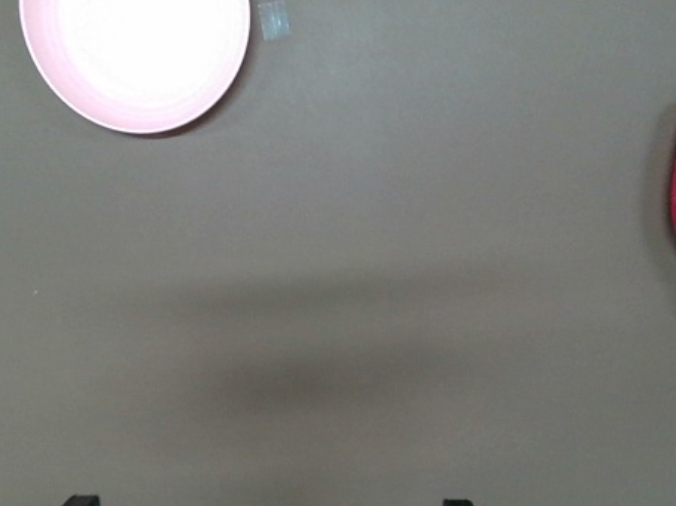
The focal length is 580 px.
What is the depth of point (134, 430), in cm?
60.9
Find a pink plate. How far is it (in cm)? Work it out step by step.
Location: (136, 26)
Endpoints: (23, 31), (249, 31)
Apparent span = 249 - 23 = 226 px
Physical span ≈ 19.7 cm
Depth = focal length × physical span / apparent span = 580 × 19.7 / 226 = 50.6 cm
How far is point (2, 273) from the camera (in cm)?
57.2
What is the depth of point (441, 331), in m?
0.574
